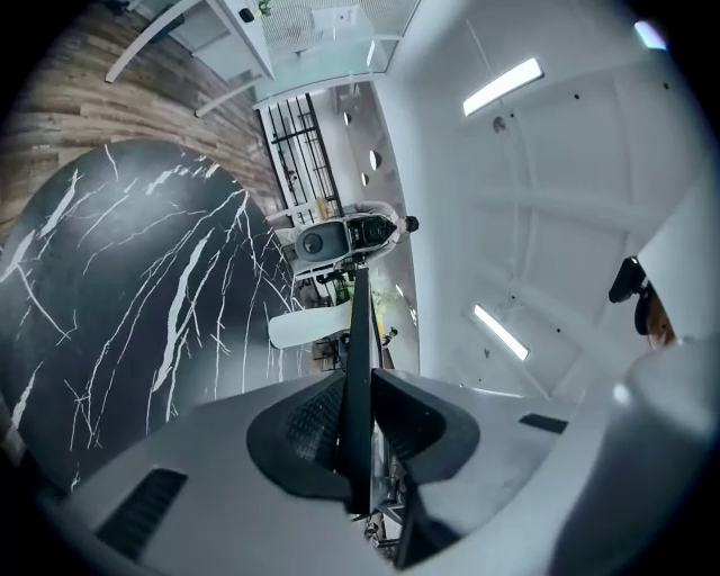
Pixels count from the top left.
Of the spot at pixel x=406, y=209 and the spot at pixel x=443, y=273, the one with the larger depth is the spot at pixel x=443, y=273.
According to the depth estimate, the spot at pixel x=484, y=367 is 3.49m from the camera.
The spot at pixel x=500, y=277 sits 2.83m from the camera.
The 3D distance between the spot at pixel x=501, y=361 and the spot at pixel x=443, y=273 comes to 2.42m.
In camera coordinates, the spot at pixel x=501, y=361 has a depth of 2.92m.
